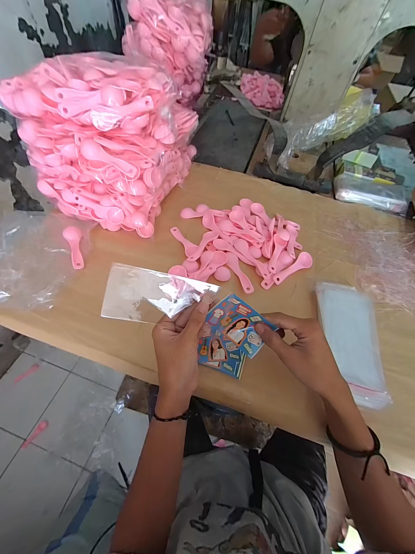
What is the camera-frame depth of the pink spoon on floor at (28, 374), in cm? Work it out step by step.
Edge pixels: (15, 383), (38, 364)
Real size parallel to the image plane ≈ 15.1 cm
Apparent size = sqrt((38 - 15)^2 + (383 - 364)^2) = 30 px
Focal length ≈ 210 px
Distance from the camera = focal length * real size / apparent size = 210 * 15.1 / 30 = 105.7 cm
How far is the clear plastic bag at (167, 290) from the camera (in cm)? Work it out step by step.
Edge pixels: (108, 273), (217, 293)
Real size parallel to the image plane ≈ 14.9 cm
Apparent size = sqrt((217 - 108)^2 + (293 - 273)^2) = 111 px
Distance from the camera = focal length * real size / apparent size = 210 * 14.9 / 111 = 28.2 cm
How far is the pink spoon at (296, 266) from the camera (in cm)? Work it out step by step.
Edge pixels: (276, 284), (310, 255)
Real size parallel to the image plane ≈ 9.6 cm
Apparent size = sqrt((310 - 276)^2 + (284 - 255)^2) = 45 px
Distance from the camera = focal length * real size / apparent size = 210 * 9.6 / 45 = 44.8 cm
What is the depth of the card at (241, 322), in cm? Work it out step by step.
Edge pixels: (211, 308), (262, 347)
Real size parallel to the image plane ≈ 8.8 cm
Apparent size = sqrt((262 - 211)^2 + (347 - 308)^2) = 64 px
Distance from the camera = focal length * real size / apparent size = 210 * 8.8 / 64 = 28.9 cm
